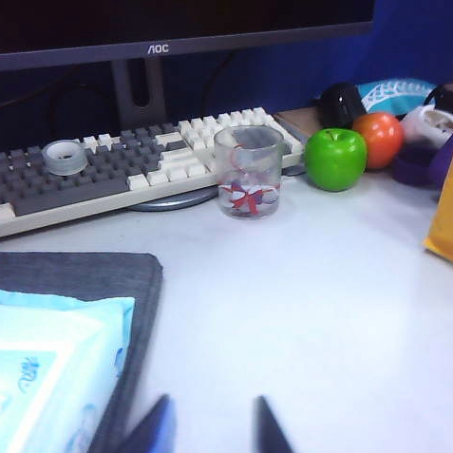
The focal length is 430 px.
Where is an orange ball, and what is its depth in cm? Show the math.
Location: (380, 138)
Endpoints: (372, 113), (390, 162)
Size in pixels = √((390 - 372)² + (162 - 113)²) = 52 px
Real size ≈ 7.1 cm
Distance from the camera = focal length · real size / size in pixels = 430 · 7.1 / 52 = 58.7 cm
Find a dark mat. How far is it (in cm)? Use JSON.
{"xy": [58, 276], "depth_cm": 37.9}
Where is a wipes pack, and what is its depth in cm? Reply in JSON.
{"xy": [20, 371], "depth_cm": 24.1}
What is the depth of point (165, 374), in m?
0.322
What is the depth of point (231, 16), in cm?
50.1
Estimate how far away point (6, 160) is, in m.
0.521
